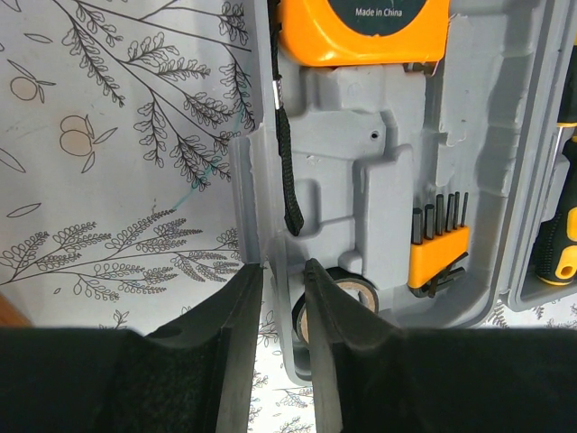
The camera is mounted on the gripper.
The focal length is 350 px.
Question: If this image were displayed normally, would the black-and-yellow screwdriver at pixel (555, 244) show up on the left or right half?
Answer: right

Question: From the viewpoint of someone looking out from the camera, is the black-and-yellow screwdriver at pixel (555, 244) on their left or right?
Answer: right

